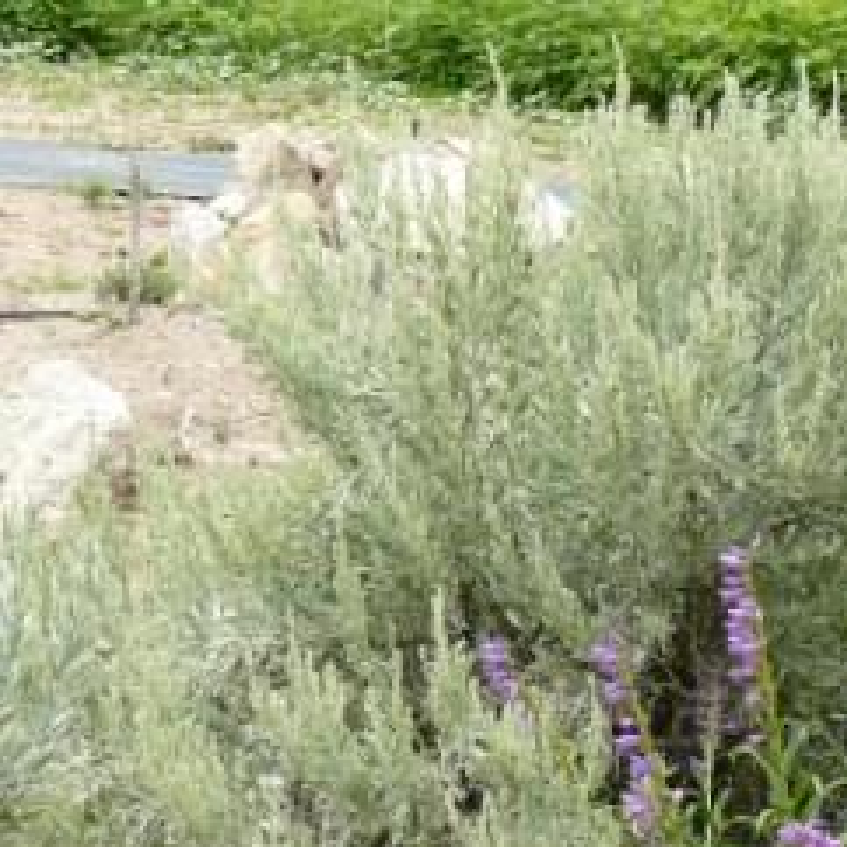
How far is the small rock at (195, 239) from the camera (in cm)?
1199.2
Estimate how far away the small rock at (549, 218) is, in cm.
605.7
